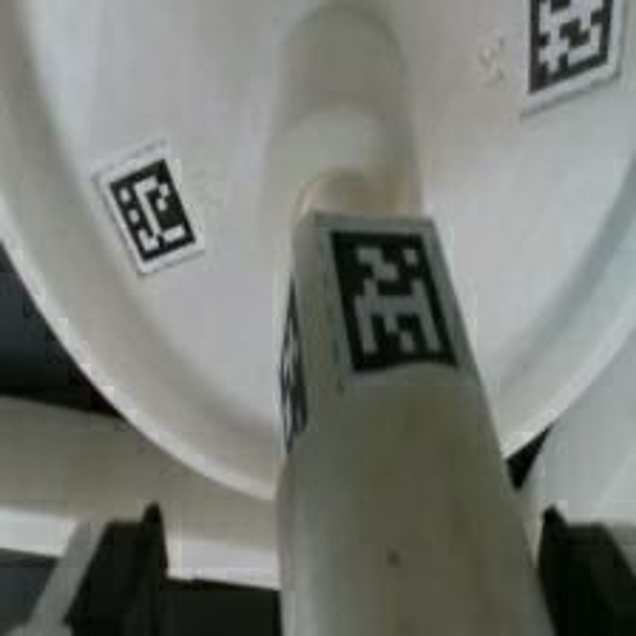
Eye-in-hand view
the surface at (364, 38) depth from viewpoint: 115 mm
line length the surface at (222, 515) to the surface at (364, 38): 125 mm
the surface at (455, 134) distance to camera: 134 mm
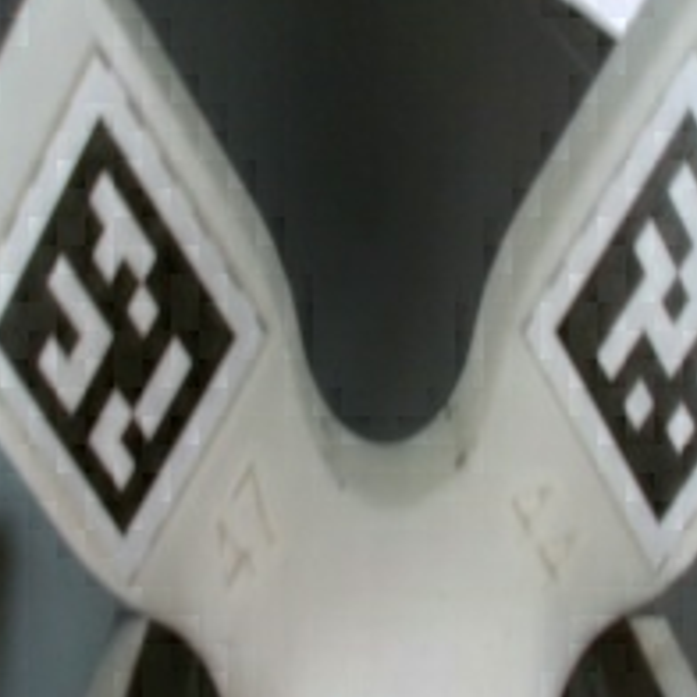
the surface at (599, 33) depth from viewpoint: 131 mm
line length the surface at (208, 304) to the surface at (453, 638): 38 mm
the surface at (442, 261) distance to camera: 139 mm
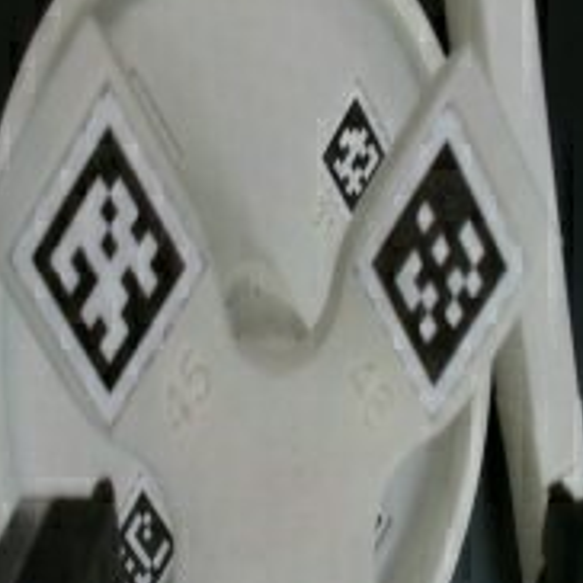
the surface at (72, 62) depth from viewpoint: 89 mm
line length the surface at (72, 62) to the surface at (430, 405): 76 mm
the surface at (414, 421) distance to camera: 101 mm
